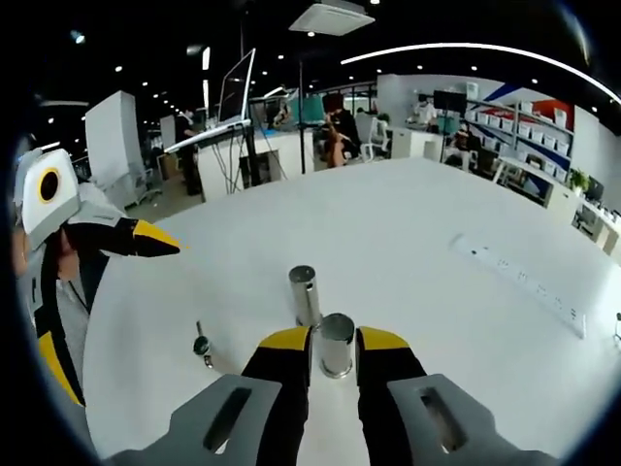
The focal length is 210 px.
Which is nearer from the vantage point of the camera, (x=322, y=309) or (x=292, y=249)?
(x=322, y=309)

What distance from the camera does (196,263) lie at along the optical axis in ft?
0.82

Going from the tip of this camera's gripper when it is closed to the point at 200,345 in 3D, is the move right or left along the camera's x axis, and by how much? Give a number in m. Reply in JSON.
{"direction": "left", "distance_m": 0.076}

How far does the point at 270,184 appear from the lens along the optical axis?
0.51 m

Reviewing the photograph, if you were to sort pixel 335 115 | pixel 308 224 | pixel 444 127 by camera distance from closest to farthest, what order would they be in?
pixel 308 224
pixel 335 115
pixel 444 127

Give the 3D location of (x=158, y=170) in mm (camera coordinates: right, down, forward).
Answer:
(-3509, -1425, 3178)

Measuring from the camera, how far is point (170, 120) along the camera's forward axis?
301.4cm

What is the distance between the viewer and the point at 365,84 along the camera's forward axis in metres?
4.48

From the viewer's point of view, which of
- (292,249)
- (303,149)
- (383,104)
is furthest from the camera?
(383,104)

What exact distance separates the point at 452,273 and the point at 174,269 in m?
0.38

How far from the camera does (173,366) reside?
12.4cm

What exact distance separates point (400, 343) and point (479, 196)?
0.57 metres

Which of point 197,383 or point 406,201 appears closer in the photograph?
point 197,383

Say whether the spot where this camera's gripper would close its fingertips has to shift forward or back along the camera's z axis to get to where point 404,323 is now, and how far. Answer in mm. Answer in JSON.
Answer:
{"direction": "forward", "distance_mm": 46}

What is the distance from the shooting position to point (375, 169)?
0.62 meters

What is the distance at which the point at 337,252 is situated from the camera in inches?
10.53

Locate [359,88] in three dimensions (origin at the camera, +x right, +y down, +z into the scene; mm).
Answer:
(995, -4059, 4515)

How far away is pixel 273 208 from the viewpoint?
0.39 meters

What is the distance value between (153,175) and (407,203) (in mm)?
4647

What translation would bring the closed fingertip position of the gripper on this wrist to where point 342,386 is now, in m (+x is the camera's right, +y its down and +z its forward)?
(0.010, 0.052, 0.000)

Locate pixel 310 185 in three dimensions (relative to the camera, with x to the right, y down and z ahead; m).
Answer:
(-0.029, -0.124, 0.487)

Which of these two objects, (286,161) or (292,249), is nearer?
(292,249)

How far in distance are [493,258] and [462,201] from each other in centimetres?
22.7

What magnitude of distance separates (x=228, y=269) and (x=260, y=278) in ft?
0.16

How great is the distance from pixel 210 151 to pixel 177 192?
2.11 metres

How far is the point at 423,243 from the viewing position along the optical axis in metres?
0.28

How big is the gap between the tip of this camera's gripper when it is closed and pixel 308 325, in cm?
4.9
